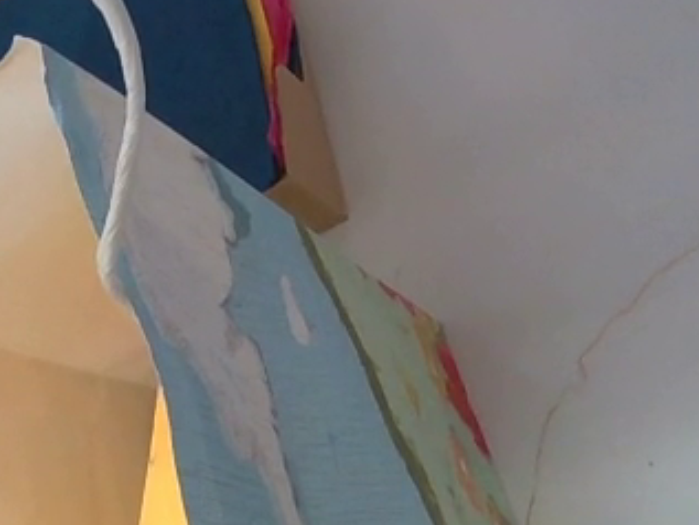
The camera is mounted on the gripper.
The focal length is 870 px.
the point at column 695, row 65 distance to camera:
15.3 inches
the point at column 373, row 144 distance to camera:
17.3 inches
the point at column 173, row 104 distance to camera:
17.1 inches
